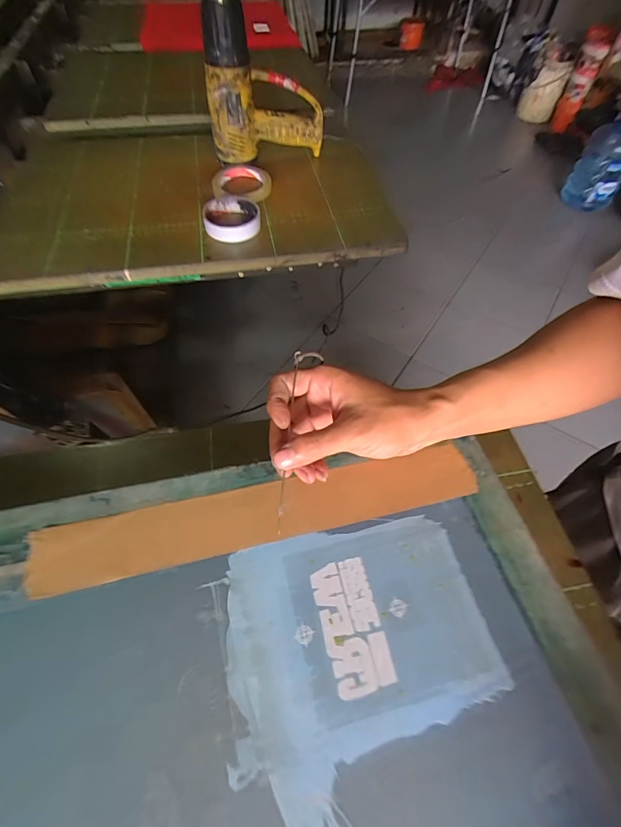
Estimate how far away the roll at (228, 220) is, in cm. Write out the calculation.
Endpoints: (202, 220), (260, 220)
Physical size ~ 8.7 cm
Apparent size = 260 - 202 = 58 px
Focal length ~ 410 px
Depth = focal length * physical size / apparent size = 410 * 8.7 / 58 = 61.5 cm
